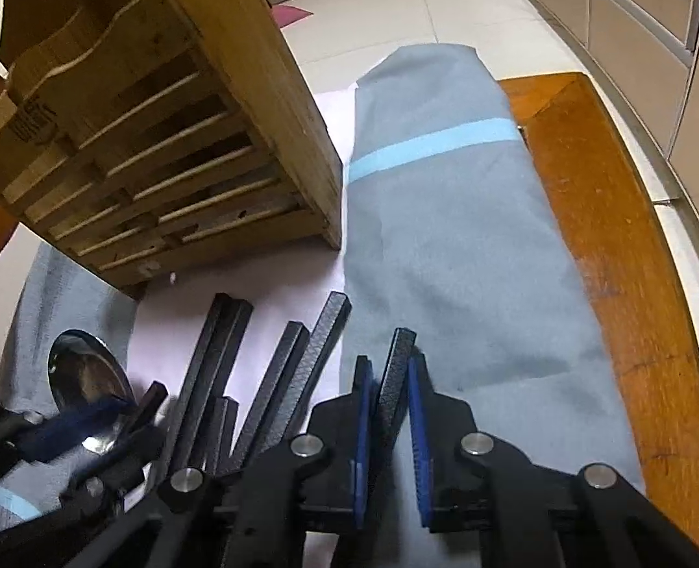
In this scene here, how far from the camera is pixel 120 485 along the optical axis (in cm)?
11.4

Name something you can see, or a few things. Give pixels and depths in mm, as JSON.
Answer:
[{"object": "wooden table", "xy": [613, 261], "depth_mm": 126}, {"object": "grey cloth", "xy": [450, 248], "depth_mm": 144}]

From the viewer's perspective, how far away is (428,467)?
0.243 ft

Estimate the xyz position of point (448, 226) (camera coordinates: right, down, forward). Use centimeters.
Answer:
(3.8, -2.2, 14.9)

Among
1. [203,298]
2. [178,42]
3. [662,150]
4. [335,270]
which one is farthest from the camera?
[662,150]

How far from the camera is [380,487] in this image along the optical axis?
11.3 cm

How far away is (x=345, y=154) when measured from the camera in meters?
0.199

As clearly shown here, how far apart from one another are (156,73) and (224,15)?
28mm

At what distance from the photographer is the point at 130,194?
5.55 inches

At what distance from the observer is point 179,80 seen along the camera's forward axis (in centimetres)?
9.8

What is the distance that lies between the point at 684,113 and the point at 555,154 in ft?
1.769

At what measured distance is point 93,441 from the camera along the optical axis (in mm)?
142

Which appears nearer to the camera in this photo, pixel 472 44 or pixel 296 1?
pixel 472 44

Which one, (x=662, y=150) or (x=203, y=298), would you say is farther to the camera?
(x=662, y=150)

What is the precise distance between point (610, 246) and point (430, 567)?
0.130 metres

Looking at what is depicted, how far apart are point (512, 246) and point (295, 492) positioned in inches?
4.26

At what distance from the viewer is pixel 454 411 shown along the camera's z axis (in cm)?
9.1

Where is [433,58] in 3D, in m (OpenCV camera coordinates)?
(0.046, -0.131, 0.202)
